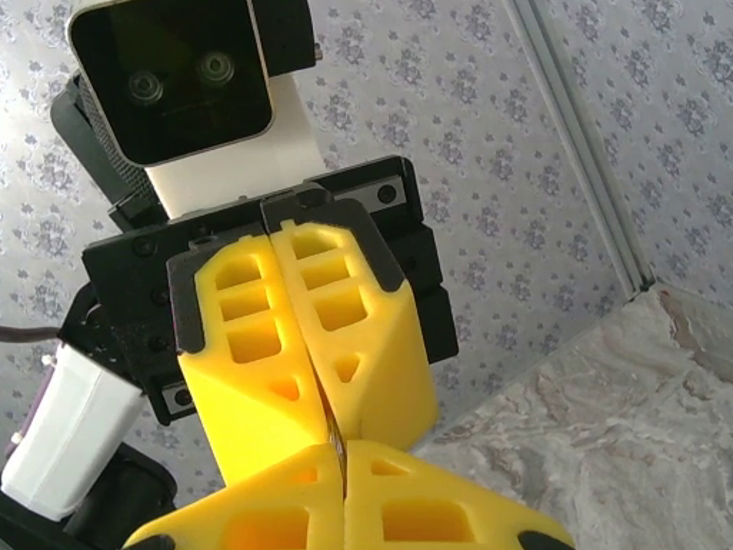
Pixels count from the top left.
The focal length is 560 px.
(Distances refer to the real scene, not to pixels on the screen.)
1. Distance from the spot at (400, 366) to the spot at (226, 189)?
They're about 8.5 centimetres apart.
2. Tell me the distance between the camera and the spot at (226, 189).
About 16.6 centimetres.
3. I'd like to know the distance between the spot at (170, 33) and the spot at (143, 375).
~9.8 centimetres
